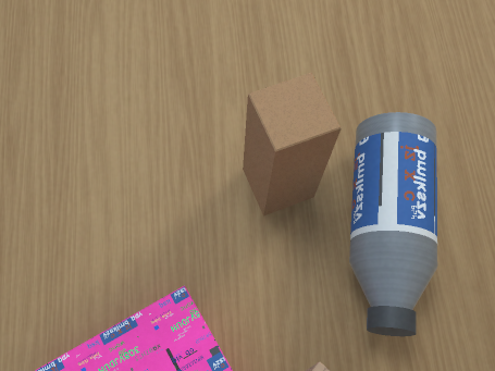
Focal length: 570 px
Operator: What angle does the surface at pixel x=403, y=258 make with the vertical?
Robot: about 64 degrees
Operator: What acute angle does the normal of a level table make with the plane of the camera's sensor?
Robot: about 67 degrees
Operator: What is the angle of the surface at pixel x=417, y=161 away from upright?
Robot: about 74 degrees
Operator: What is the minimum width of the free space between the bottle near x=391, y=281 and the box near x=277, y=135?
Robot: about 0.023 m
